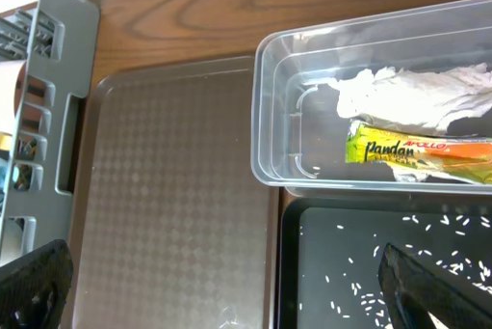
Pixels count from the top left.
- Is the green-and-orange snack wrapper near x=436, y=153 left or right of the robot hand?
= right
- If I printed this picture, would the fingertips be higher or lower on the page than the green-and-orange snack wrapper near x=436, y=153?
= lower
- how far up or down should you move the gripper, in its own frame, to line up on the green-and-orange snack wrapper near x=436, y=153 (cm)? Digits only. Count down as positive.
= 4.2
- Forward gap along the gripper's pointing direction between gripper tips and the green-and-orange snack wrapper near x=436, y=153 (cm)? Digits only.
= 17.8
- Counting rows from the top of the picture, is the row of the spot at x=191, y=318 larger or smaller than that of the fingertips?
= larger
